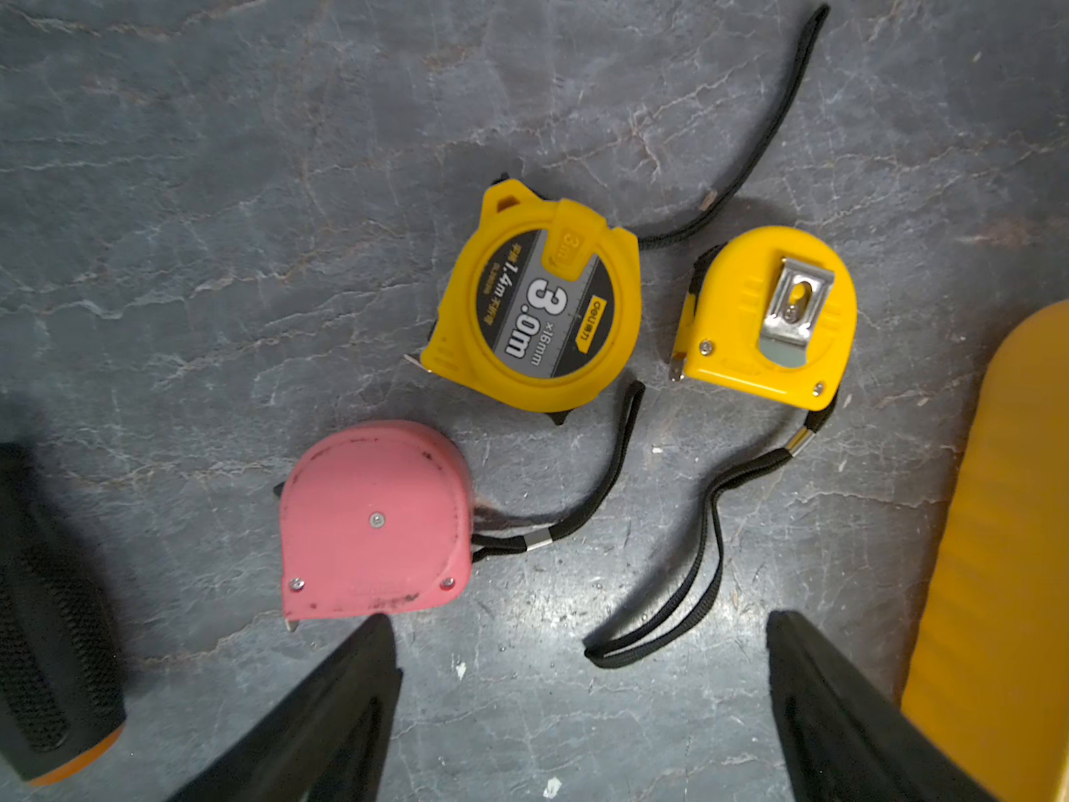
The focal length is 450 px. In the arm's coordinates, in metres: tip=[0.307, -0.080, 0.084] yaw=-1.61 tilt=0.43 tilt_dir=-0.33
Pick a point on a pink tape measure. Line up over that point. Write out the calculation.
Pink tape measure: at (374, 516)
Going straight down, the gripper lands at: (552, 527)
Error right in the picture: about -0.057 m
Error up in the picture: about 0.011 m
Picture right, in the arm's axes = (cos(yaw), sin(yaw)) = (cos(-1.61), sin(-1.61)) = (-0.039, -0.999)
Picture up, in the arm's axes = (-sin(yaw), cos(yaw)) = (0.999, -0.039)
Move = error right * picture right + error up * picture up = -0.057 * (-0.039, -0.999) + 0.011 * (0.999, -0.039) = (0.013, 0.057) m
Target = tip + move = (0.307, -0.080) + (0.013, 0.057) = (0.320, -0.023) m
Distance to move = sqrt(0.013^2 + 0.057^2) = 0.058 m
Lined up before the move (within 0.02 m)? 0.058 >= 0.02, so no
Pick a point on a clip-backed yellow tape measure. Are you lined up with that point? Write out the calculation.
Clip-backed yellow tape measure: at (766, 312)
Going straight down, the gripper lands at: (552, 527)
Error right in the picture: about 0.069 m
Error up in the picture: about 0.071 m
Picture right, in the arm's axes = (cos(yaw), sin(yaw)) = (cos(-1.61), sin(-1.61)) = (-0.039, -0.999)
Picture up, in the arm's axes = (-sin(yaw), cos(yaw)) = (0.999, -0.039)
Move = error right * picture right + error up * picture up = 0.069 * (-0.039, -0.999) + 0.071 * (0.999, -0.039) = (0.068, -0.072) m
Target = tip + move = (0.307, -0.080) + (0.068, -0.072) = (0.375, -0.152) m
Distance to move = sqrt(0.068^2 + (-0.072)^2) = 0.099 m
Lined up (within 0.02 m)? 0.099 >= 0.02, so no
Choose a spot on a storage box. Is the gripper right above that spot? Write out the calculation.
Storage box: at (1039, 522)
Going straight down, the gripper lands at: (552, 527)
Error right in the picture: about 0.164 m
Error up in the picture: about 0.004 m
Picture right, in the arm's axes = (cos(yaw), sin(yaw)) = (cos(-1.61), sin(-1.61)) = (-0.039, -0.999)
Picture up, in the arm's axes = (-sin(yaw), cos(yaw)) = (0.999, -0.039)
Move = error right * picture right + error up * picture up = 0.164 * (-0.039, -0.999) + 0.004 * (0.999, -0.039) = (-0.002, -0.164) m
Target = tip + move = (0.307, -0.080) + (-0.002, -0.164) = (0.305, -0.244) m
Distance to move = sqrt((-0.002)^2 + (-0.164)^2) = 0.164 m
Lined up (within 0.02 m)? 0.164 >= 0.02, so no
